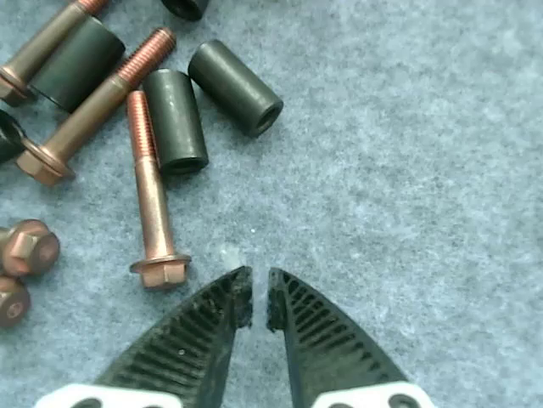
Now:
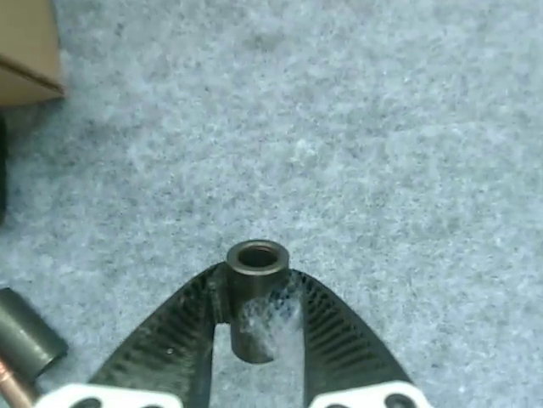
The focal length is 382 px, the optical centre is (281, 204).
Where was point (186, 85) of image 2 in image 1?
out of view
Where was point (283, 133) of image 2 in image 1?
[486, 30]
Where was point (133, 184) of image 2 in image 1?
[327, 33]
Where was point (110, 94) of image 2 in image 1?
out of view
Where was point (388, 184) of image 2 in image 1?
out of view
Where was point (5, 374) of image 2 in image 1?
[143, 158]
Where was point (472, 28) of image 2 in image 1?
out of view
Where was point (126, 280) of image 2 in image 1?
[290, 117]
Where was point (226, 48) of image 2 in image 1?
out of view
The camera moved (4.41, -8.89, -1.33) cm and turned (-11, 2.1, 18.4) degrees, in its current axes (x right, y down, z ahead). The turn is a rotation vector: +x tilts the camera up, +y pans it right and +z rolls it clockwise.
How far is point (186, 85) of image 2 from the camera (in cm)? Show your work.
Match in image 1: out of view, so can't triangulate
Depth by eye ≈ 14.7 cm
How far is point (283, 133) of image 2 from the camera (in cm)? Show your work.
Match in image 1: (486, 30)
Lens distortion: small
With the camera's turn undone = (486, 30) rotated by (11, -2.1, -18.4) degrees = (410, -127)
Disparity in y = -127 − 133 = -260 px
Pixels from centre = -127 − 204 = -331 px
Depth = (focal length × move down − pixels from centre × move ahead) / disparity = (382 × (-8.89) − (-331) × (-1.33)) / (-260) = (-3395.98 − 440.23) / (-260) = -3836.21 / (-260) = 14.8 cm
